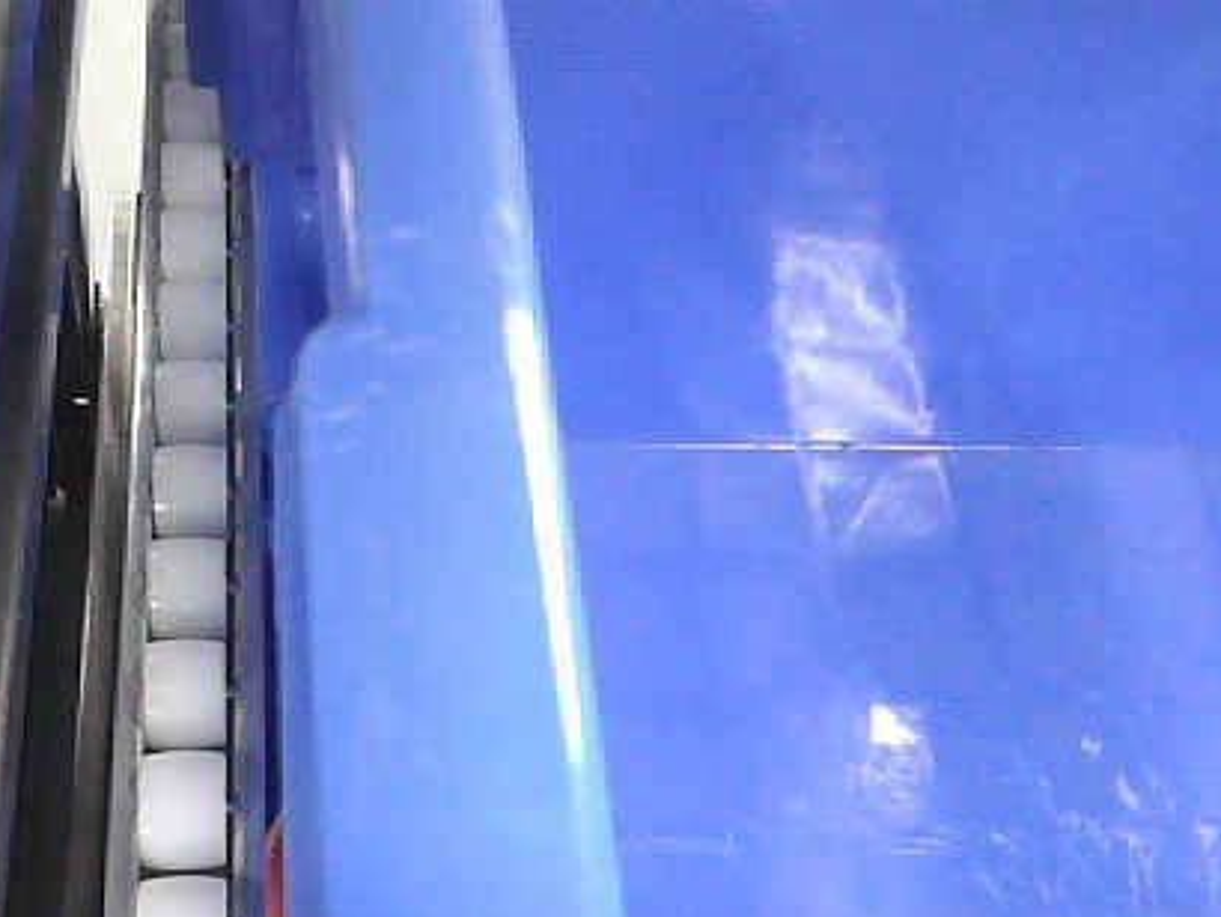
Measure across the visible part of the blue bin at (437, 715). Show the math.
True span ≈ 2.1 cm
Edges: (284, 734), (591, 697)
Span in pixels = √((591 − 284)² + (734 − 697)²) = 309 px
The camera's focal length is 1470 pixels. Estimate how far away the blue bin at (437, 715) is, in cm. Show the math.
Depth = focal length × true span ÷ span in pixels = 1470 × 2.1 ÷ 309 = 10.0 cm
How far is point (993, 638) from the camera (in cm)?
31.6
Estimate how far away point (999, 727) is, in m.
0.31
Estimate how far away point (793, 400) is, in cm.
32.0
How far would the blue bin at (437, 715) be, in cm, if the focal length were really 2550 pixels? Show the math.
Depth = focal length × true span ÷ span in pixels = 2550 × 2.1 ÷ 309 = 17.3 cm
